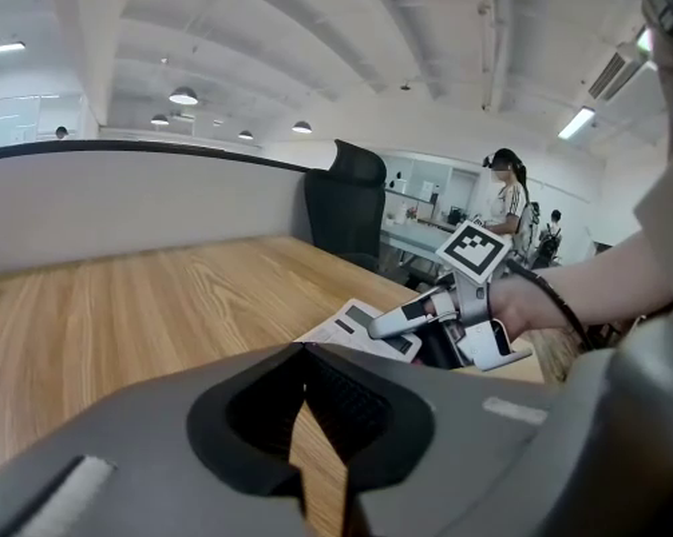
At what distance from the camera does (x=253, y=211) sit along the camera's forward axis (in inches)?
24.09

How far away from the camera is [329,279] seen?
1.569ft

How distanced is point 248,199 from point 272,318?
0.443 metres

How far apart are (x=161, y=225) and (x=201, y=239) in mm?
122

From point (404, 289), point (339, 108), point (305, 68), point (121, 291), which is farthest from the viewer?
point (339, 108)

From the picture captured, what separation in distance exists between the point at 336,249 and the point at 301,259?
35.7 centimetres

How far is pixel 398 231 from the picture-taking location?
1.304 m

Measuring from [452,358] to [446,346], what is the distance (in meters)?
0.017

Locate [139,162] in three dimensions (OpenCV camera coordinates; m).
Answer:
(-0.435, -0.236, 0.288)

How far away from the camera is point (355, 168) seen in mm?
846

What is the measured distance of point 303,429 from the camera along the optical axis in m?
0.184

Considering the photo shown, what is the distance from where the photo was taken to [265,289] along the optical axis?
0.376 m

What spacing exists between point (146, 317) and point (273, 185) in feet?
1.845

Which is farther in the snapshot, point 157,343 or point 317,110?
point 317,110

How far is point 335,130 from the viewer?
17.311 ft

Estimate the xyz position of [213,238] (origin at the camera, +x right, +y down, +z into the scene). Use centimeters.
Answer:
(-36.2, -8.6, 52.3)

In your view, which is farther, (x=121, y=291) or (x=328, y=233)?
(x=328, y=233)

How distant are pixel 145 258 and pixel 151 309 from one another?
205mm

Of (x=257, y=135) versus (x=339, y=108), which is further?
(x=257, y=135)

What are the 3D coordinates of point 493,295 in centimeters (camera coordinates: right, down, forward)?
(17.3, 3.2, 20.0)

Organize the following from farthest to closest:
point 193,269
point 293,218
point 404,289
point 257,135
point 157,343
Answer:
point 257,135, point 293,218, point 404,289, point 193,269, point 157,343

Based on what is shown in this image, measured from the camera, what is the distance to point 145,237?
0.361 meters

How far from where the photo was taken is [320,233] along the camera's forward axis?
0.806m
